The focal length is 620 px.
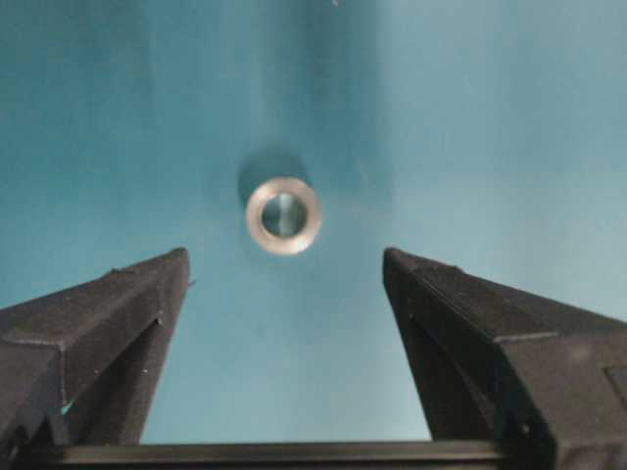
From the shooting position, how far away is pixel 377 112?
0.652 ft

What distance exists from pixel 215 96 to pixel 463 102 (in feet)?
0.26

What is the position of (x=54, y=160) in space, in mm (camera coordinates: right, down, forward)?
(-80, -23, 200)

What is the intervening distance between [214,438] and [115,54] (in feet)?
0.43

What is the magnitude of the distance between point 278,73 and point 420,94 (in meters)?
0.05

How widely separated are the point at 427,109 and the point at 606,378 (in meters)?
0.14

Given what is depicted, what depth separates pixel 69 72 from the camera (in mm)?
197

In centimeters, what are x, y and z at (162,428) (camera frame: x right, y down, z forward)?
(-4.7, 6.7, 21.1)

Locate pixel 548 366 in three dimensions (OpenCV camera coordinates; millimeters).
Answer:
(31, 17, 77)

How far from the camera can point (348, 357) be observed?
20.8 centimetres

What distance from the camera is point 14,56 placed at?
0.20 meters

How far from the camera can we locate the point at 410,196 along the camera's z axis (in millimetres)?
202

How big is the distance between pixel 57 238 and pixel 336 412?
0.358 ft

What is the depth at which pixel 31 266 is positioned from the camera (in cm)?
20.4

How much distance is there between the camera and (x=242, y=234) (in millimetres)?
203

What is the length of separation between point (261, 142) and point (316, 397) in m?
0.09

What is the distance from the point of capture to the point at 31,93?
198mm

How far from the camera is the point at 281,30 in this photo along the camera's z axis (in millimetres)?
196
